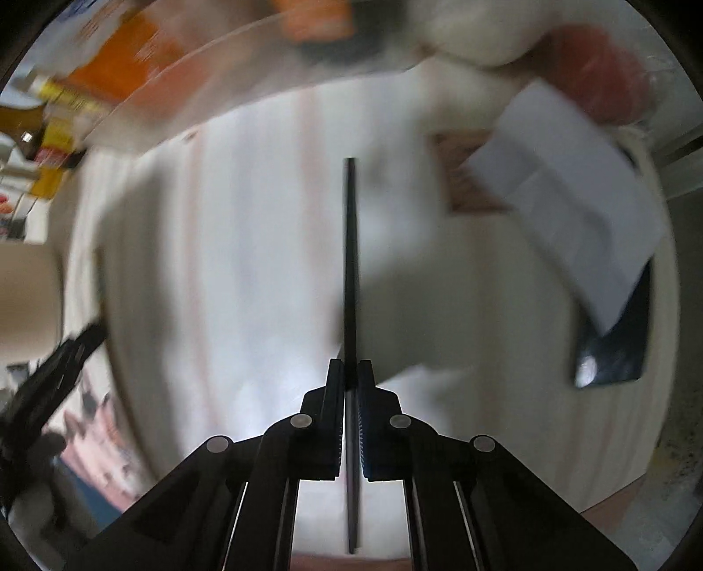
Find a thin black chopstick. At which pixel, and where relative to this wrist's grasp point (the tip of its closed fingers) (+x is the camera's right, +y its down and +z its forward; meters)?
(350,246), offset (-0.001, -0.064, 0.011)

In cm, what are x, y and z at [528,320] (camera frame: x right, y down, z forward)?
(9.9, 1.2, 12.8)

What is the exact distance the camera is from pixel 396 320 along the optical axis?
14.0 cm

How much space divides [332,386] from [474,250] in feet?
0.325

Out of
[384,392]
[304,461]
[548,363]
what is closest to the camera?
[304,461]

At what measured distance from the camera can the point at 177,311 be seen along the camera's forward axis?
16.3cm

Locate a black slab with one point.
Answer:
(615, 347)

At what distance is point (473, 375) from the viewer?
13.4 cm

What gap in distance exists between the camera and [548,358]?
0.414 feet

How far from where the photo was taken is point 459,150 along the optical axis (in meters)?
0.129

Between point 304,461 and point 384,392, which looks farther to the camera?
point 384,392

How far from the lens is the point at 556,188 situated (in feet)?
0.357

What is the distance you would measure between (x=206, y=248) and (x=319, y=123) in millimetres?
107

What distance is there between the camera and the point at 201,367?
0.161m

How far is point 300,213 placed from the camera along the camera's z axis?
147mm

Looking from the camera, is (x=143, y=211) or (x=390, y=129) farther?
(x=143, y=211)

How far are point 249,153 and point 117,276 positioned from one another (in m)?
0.163

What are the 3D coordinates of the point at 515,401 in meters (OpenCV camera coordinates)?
(0.096, 0.060, 0.131)

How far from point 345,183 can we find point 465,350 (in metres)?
0.111
